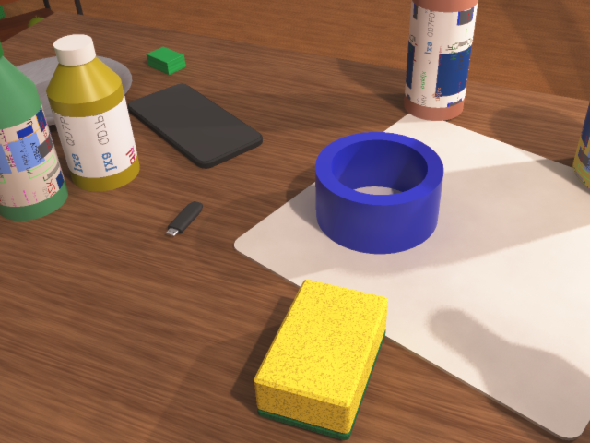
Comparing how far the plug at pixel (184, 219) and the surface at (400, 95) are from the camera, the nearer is the plug at pixel (184, 219).
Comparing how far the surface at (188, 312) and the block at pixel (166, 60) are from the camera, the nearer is the surface at (188, 312).
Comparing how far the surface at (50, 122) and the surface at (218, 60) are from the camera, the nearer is the surface at (50, 122).
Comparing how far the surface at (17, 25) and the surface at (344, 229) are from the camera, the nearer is the surface at (344, 229).
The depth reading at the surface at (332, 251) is 53.1 centimeters.
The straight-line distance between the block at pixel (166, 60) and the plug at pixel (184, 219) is 28.0 centimeters.
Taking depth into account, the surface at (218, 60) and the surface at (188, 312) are 40.1 centimeters apart.
